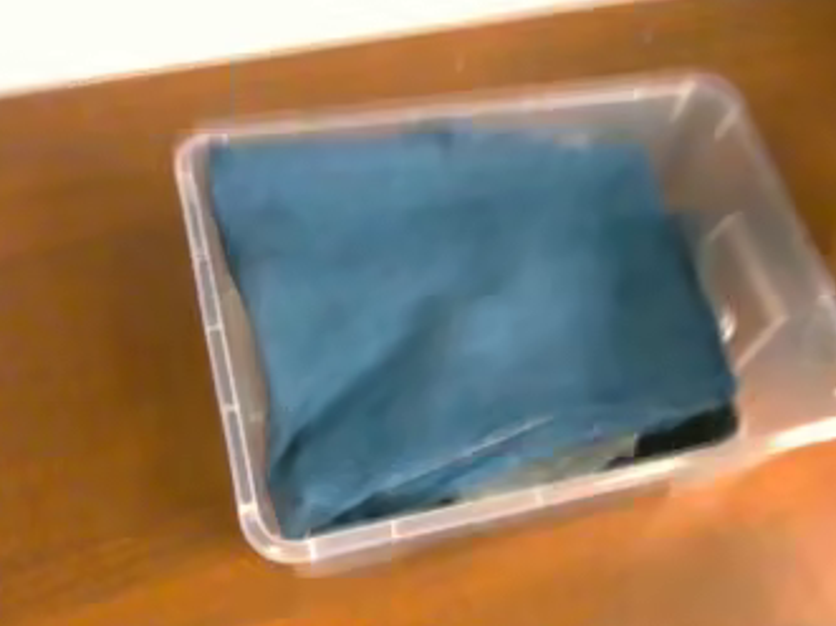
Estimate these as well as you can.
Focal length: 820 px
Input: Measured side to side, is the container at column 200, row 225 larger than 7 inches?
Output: Yes
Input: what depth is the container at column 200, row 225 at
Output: Approximately 47.7 centimetres
